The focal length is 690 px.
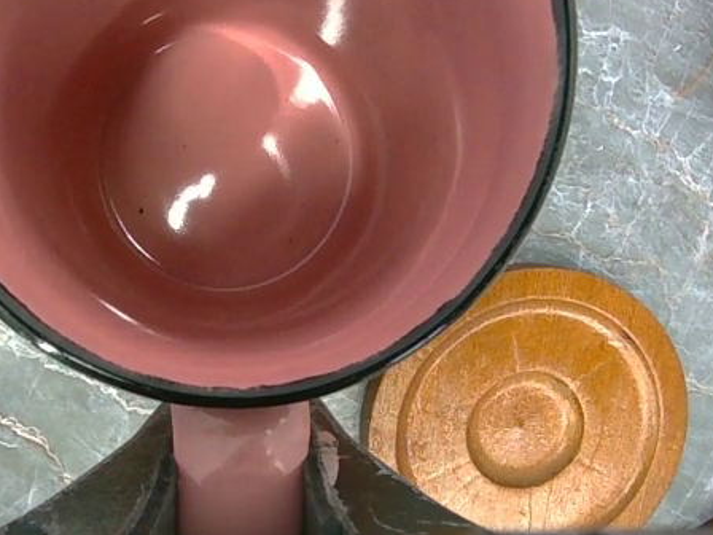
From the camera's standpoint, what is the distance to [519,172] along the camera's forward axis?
0.098 m

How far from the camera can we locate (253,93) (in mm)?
135

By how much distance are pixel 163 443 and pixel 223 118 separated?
0.214ft

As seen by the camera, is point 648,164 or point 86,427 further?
point 648,164

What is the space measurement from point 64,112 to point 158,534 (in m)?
0.073

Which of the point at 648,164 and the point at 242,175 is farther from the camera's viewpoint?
the point at 648,164

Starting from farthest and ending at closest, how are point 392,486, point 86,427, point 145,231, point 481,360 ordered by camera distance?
point 481,360, point 86,427, point 145,231, point 392,486

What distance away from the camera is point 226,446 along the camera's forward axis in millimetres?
100

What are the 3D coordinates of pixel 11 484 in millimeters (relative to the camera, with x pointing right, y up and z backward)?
(-111, -70, -203)

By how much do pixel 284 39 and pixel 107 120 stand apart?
0.121ft

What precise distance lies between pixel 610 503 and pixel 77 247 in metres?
0.205

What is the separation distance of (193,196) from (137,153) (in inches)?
0.54

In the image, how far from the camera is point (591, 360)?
23.8 centimetres

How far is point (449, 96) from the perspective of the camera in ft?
0.376

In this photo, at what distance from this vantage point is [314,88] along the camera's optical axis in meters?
0.136

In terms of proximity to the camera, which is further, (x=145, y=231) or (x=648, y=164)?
(x=648, y=164)

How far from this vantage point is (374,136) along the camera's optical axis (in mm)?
134

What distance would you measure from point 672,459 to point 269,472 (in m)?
0.189

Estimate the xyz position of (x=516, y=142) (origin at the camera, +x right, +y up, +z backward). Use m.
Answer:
(0.021, 0.017, -0.100)

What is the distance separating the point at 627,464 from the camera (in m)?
0.244

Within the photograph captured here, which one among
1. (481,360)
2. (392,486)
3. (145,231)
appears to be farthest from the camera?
(481,360)

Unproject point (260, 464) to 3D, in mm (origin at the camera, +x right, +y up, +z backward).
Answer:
(-15, -30, -101)

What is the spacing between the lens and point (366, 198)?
0.452 feet
